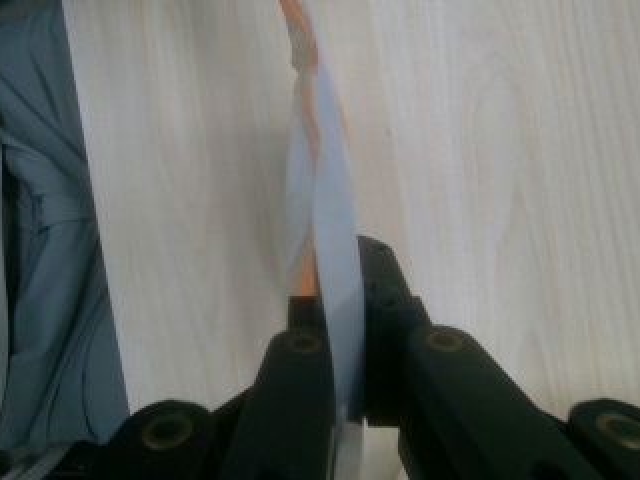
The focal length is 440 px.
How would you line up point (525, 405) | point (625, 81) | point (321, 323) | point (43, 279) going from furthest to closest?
point (43, 279), point (625, 81), point (321, 323), point (525, 405)

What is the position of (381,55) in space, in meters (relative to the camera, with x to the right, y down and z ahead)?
(0.038, -0.114, 0.269)

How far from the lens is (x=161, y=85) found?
272 mm

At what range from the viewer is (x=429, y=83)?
0.268m

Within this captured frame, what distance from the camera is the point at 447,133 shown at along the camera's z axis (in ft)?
0.881

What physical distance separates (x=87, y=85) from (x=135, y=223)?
9.4cm

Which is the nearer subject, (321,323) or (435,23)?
(321,323)

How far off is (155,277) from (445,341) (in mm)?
238

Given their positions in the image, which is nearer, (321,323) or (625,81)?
(321,323)

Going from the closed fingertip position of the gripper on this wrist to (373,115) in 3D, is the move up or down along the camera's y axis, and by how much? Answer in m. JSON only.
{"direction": "up", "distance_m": 0.084}

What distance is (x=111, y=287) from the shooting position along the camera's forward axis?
0.904 feet

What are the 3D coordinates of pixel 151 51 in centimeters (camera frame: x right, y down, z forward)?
(-10.7, -12.0, 27.2)

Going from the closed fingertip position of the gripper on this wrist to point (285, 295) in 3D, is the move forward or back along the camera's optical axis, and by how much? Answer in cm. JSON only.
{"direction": "forward", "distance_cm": 16.0}

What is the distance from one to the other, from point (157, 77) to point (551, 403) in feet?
1.047

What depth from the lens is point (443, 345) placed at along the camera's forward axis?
7.2 centimetres

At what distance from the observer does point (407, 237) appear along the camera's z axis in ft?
0.886

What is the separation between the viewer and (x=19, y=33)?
0.332 metres

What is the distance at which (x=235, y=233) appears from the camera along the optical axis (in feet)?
0.895

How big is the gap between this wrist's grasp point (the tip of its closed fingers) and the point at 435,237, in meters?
0.170

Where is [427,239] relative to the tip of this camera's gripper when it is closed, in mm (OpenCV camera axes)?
(60, -7, 157)

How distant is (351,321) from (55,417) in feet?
1.237

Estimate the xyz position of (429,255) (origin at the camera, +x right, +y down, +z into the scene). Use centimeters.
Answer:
(6.7, 0.9, 27.0)

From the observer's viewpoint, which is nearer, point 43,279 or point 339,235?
point 339,235

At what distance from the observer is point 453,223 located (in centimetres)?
26.9

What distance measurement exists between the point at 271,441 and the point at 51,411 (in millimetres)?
386

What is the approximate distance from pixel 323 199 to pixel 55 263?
0.993ft

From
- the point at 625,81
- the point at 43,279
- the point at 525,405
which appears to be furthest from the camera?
the point at 43,279
